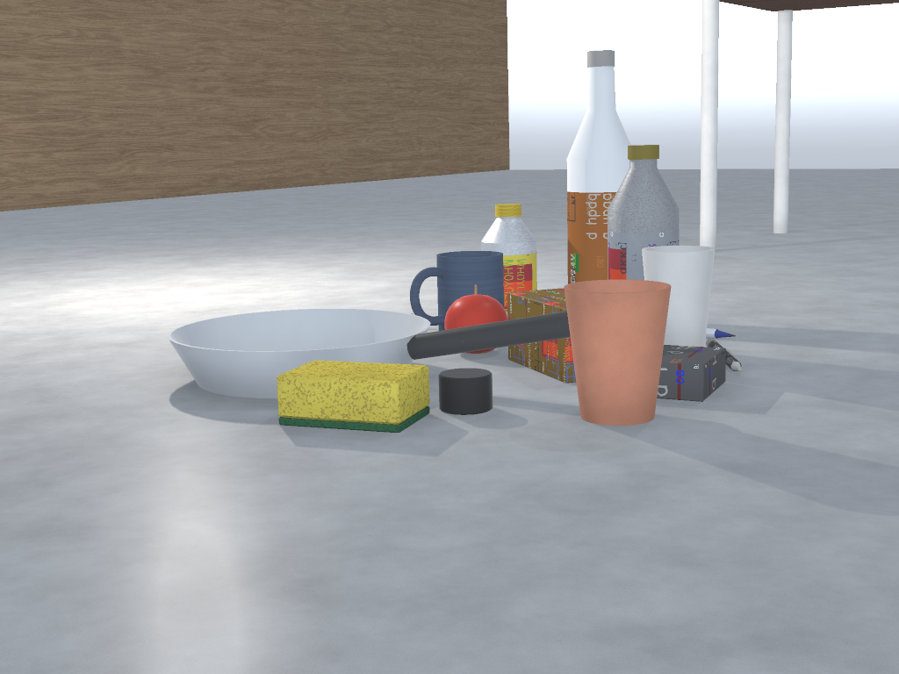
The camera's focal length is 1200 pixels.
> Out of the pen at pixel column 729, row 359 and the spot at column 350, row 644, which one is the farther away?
The pen at pixel column 729, row 359
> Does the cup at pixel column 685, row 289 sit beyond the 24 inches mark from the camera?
Yes
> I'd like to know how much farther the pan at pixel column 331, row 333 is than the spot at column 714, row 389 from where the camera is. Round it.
8 inches
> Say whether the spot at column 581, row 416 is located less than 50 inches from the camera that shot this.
Yes
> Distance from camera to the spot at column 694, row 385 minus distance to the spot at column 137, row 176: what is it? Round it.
-129 inches
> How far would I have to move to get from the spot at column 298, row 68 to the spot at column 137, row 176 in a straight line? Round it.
38 inches
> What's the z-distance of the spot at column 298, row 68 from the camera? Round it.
193 inches
